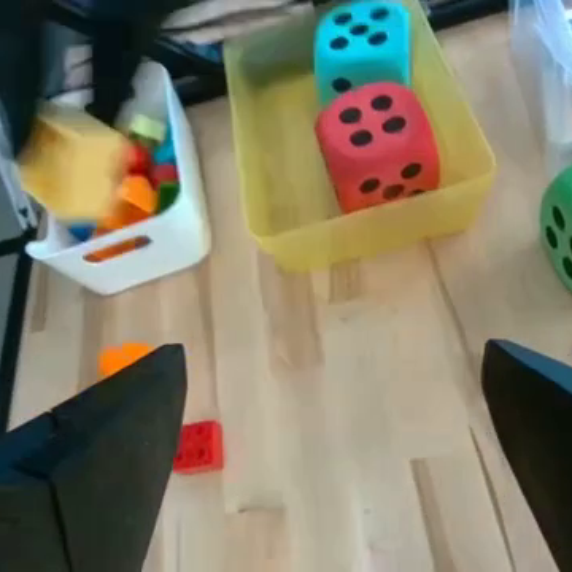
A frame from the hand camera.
Q1. Lowering the maximum range of a depth filter until one of the yellow plastic block @ (72, 158) or the teal block @ (361, 37) is dropped, which goes first?
(a) the teal block
(b) the yellow plastic block
A1. (a)

Q2. Assuming identical actual sizes, which would cover fewer pixels: the teal block @ (361, 37) or the yellow plastic block @ (72, 158)?
(a) the yellow plastic block
(b) the teal block
A2. (b)

Q3. Suppose the image is mirrored across its horizontal midline. Is the yellow plastic block @ (72, 158) then left or right of centre?
(a) left
(b) right
A3. (a)

Q4. To approach the yellow plastic block @ (72, 158) from its side facing away from the gripper, should you come in from the left or right, in the camera's view?
(a) right
(b) left
A4. (b)

